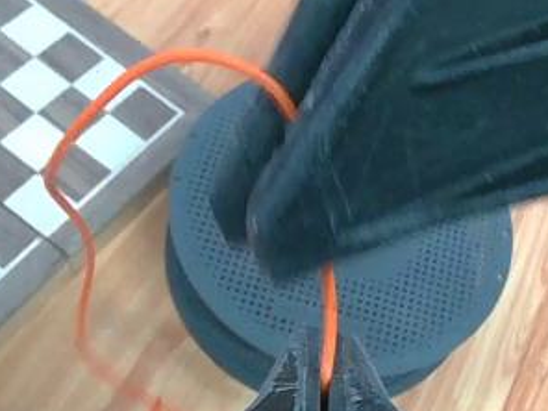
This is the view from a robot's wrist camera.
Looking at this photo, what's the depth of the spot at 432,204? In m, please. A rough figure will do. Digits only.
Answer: 0.12
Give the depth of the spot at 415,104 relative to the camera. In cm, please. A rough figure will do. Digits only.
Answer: 12
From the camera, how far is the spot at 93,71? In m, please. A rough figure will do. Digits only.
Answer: 0.52
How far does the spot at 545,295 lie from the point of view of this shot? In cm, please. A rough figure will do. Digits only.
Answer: 52
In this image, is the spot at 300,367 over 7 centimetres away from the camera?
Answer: Yes
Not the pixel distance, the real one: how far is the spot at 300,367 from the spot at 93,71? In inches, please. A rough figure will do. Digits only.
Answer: 17
